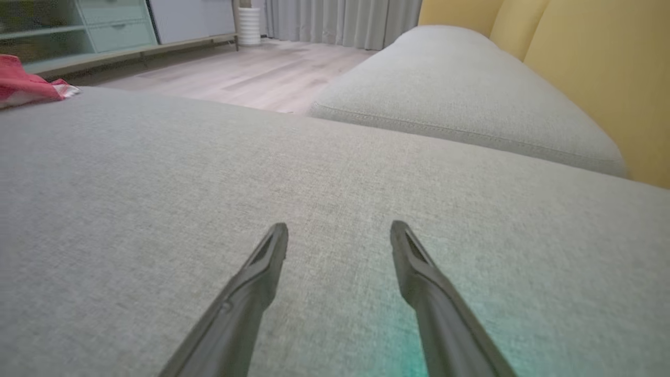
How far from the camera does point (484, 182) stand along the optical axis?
0.626 ft

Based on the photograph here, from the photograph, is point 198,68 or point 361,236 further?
point 198,68

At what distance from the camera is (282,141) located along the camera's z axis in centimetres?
22.5

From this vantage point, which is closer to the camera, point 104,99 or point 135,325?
point 135,325

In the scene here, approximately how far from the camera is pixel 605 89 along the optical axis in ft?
1.678

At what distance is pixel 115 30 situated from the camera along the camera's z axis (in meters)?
1.585

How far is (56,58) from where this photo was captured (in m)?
1.440

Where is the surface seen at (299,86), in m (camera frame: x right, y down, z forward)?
(-0.240, -0.832, 1.732)

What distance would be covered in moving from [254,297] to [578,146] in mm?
504

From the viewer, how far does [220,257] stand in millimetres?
121

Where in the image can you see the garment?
(31, 86)

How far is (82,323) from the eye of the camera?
9.5cm

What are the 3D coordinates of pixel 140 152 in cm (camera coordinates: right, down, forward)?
(-15.1, -4.4, 19.6)

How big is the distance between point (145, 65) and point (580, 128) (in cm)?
271.0

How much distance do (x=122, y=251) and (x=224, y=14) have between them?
9.978ft

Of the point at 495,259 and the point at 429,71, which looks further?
the point at 429,71

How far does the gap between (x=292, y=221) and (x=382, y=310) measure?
6.6 centimetres

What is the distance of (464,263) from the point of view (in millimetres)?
126
